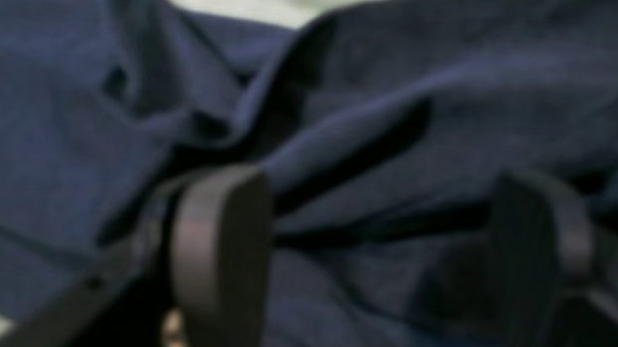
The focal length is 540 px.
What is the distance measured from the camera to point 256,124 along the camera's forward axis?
173mm

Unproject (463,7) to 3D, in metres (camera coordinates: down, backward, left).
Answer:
(-0.046, -0.154, -0.044)

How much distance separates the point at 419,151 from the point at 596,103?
4.7 cm

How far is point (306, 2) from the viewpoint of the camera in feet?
0.661

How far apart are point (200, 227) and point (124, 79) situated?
5.21 inches

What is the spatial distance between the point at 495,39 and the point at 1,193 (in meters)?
0.178

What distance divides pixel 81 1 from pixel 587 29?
0.587 ft

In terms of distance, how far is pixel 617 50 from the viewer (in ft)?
0.449

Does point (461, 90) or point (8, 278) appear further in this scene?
point (8, 278)

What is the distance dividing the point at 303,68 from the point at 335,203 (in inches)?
1.80

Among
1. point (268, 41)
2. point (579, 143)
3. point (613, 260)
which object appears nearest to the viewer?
point (613, 260)

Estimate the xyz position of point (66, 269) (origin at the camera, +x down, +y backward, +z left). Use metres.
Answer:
(0.034, -0.194, 0.081)

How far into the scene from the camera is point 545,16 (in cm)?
14.6

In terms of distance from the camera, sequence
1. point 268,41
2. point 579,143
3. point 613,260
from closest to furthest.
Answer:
point 613,260
point 579,143
point 268,41

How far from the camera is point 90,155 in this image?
19.8cm

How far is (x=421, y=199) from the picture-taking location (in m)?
0.145

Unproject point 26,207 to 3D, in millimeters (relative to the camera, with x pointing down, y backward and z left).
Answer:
(13, -204, 98)

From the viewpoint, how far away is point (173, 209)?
86 millimetres

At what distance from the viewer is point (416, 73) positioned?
0.158 meters

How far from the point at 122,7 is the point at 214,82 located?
0.158ft

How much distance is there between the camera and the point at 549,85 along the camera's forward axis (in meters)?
0.136

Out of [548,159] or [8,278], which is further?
[8,278]
